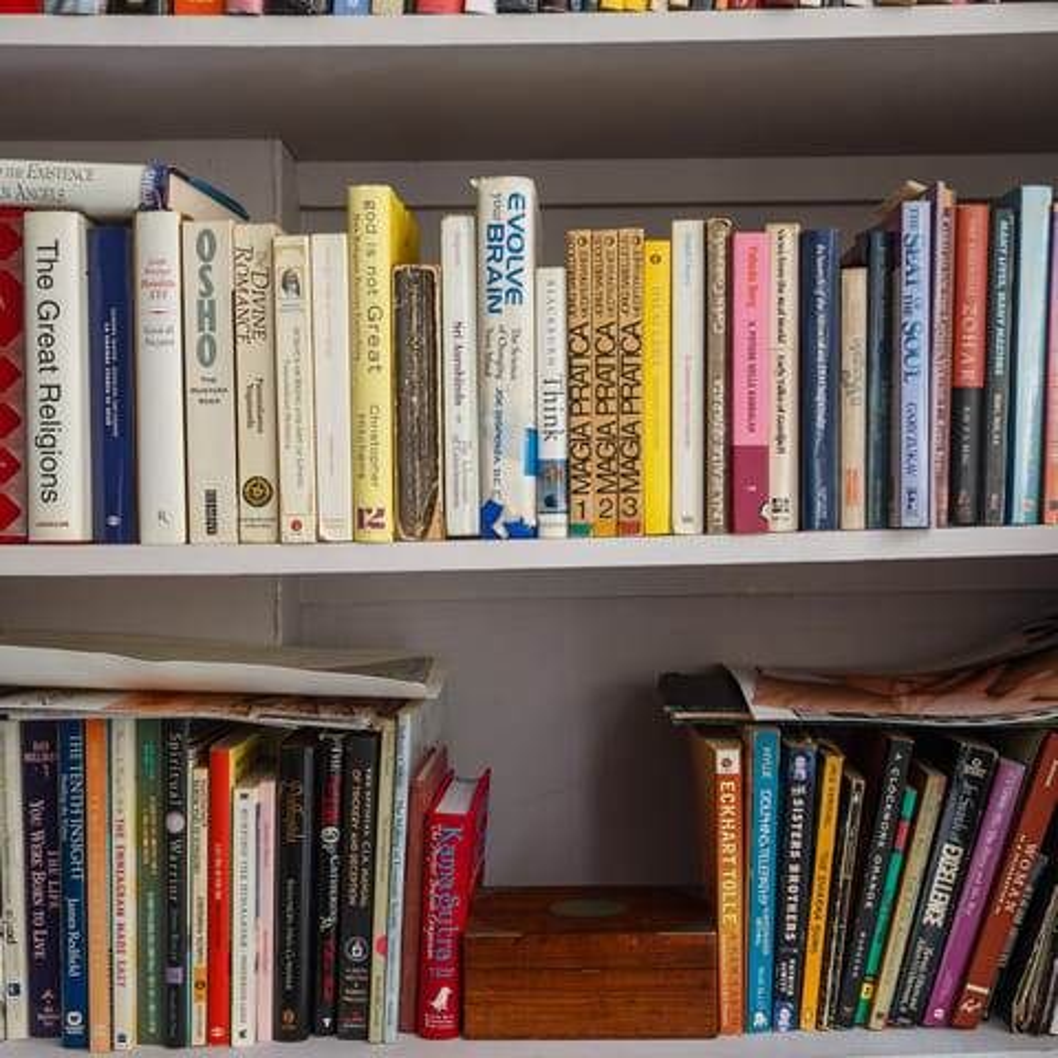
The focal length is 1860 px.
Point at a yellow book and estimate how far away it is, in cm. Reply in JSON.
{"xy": [375, 351], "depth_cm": 120.6}
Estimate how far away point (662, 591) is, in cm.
148.8
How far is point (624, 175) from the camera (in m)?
1.465
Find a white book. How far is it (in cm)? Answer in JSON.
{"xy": [505, 349], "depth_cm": 120.8}
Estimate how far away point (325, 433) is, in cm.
120.8
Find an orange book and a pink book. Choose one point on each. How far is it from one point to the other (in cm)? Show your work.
Orange book: at (721, 860), depth ≈ 126.4 cm
Pink book: at (750, 382), depth ≈ 121.4 cm
Offset across the image ≈ 32.1 cm
Depth offset = 126.4 − 121.4 = 5.0 cm
Total distance = √(offset across the image² + depth offset²) = √(32.1² + 5.0²) = 32.5 cm
